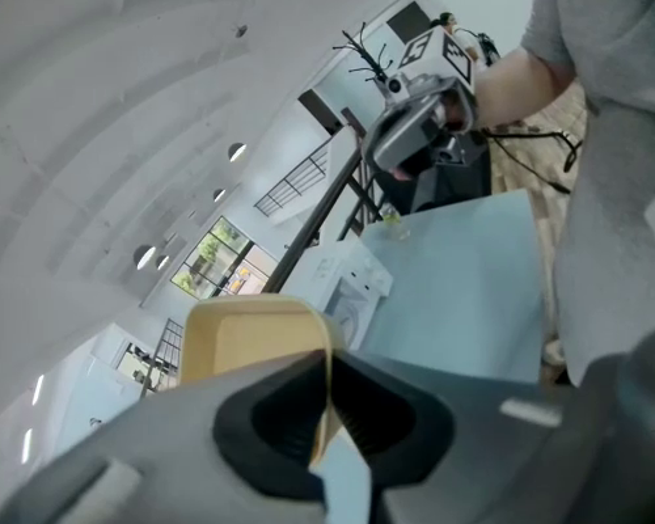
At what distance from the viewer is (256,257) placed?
710.0cm

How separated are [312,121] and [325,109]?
601 millimetres

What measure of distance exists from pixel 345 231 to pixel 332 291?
69.4cm

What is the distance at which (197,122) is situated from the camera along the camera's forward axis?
3.205 m

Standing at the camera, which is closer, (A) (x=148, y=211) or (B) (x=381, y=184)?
(B) (x=381, y=184)

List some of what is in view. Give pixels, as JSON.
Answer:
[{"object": "container", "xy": [250, 343]}]

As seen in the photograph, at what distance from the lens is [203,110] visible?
10.074ft

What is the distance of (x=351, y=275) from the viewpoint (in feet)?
2.114

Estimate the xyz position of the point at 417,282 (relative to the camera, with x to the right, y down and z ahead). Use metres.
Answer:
(0.316, 0.073, 0.671)

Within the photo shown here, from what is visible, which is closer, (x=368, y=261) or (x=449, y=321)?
(x=449, y=321)

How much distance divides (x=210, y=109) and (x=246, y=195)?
3.756m

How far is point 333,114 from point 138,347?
7.403 m

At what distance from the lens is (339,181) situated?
3.893 ft

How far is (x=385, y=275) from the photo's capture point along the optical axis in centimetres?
70.9

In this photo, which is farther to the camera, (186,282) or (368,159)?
(186,282)

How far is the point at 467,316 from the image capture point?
18.92 inches

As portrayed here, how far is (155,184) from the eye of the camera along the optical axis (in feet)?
11.244

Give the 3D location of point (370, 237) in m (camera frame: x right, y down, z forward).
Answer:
(0.226, -0.127, 1.033)
